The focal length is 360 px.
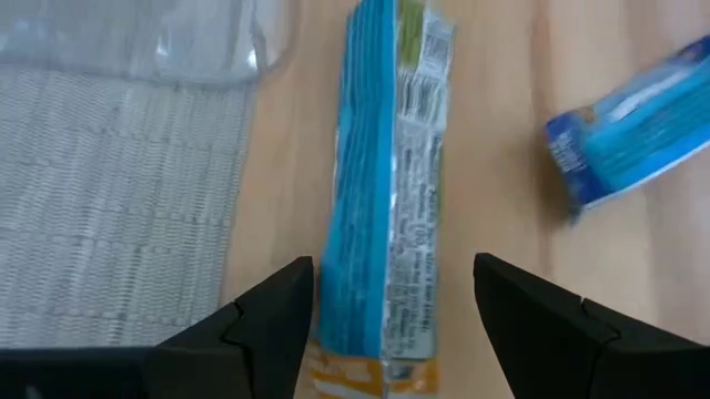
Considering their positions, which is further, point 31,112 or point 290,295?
point 31,112

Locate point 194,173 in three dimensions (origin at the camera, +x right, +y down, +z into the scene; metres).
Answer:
(-0.054, -0.010, 0.118)

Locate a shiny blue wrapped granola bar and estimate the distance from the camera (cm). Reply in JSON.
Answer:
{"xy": [383, 211], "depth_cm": 9.9}

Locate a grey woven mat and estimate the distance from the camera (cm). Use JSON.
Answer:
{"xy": [111, 211], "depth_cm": 11.1}

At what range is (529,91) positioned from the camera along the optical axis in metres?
0.15

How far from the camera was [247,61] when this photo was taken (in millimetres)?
128

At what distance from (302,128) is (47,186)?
0.265 ft

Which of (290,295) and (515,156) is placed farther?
(515,156)

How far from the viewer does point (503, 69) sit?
14.7 centimetres

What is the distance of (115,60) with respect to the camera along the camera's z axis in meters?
0.12

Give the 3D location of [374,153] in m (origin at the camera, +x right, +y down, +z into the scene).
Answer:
(0.005, -0.014, 0.103)

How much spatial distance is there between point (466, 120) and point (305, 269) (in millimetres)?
87

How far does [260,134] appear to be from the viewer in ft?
0.41

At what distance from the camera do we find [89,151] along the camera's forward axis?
0.11m

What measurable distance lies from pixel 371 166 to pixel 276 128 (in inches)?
1.67

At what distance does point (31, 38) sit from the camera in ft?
0.38

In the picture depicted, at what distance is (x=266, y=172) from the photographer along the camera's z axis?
0.401 ft

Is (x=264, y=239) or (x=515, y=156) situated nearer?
(x=264, y=239)

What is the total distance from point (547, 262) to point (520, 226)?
0.65 inches
